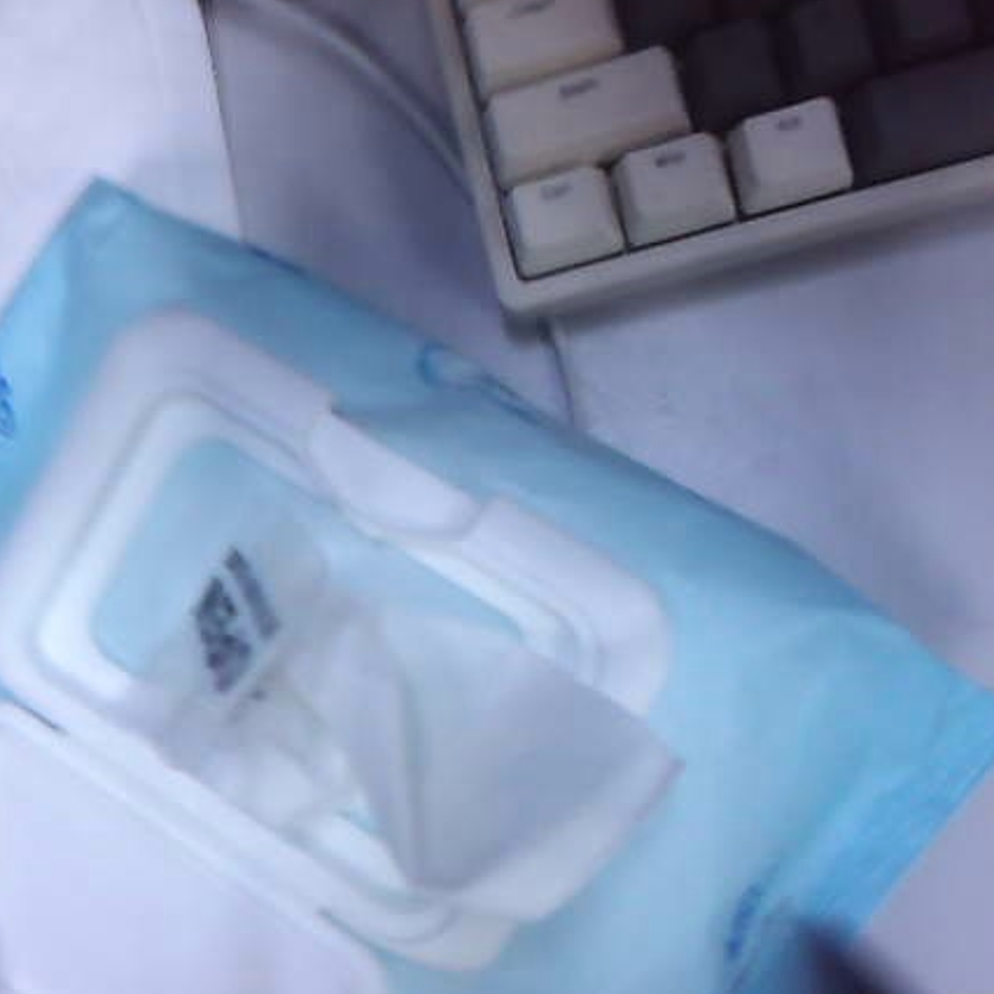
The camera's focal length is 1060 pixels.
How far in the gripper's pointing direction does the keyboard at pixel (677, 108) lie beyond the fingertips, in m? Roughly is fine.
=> 0.17m along the approach axis.
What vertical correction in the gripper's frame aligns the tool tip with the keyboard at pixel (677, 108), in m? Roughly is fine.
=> For the arm to point straight at the keyboard at pixel (677, 108), its up/down shift in the tool frame is 0.04m up.
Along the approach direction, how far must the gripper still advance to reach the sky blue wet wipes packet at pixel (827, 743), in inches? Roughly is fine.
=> The sky blue wet wipes packet at pixel (827, 743): 3in.
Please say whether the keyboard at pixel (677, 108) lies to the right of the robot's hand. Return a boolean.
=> true
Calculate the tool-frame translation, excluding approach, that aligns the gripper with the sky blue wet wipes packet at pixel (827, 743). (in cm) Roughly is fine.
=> The alignment correction needed for the sky blue wet wipes packet at pixel (827, 743) in the end effector's frame is 7cm to the right and 5cm down.
